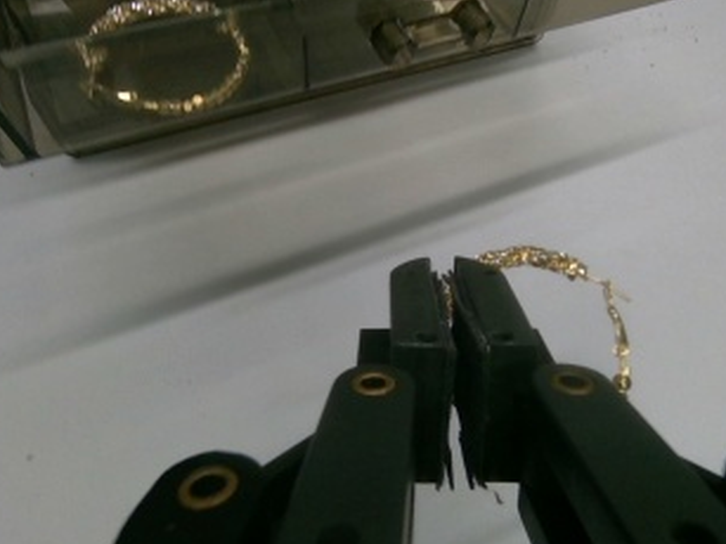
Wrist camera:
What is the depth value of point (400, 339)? 82mm.
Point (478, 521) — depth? 157mm.
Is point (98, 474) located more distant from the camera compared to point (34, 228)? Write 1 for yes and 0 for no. 0
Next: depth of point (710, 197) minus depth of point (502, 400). 148mm.
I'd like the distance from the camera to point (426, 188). 220mm.
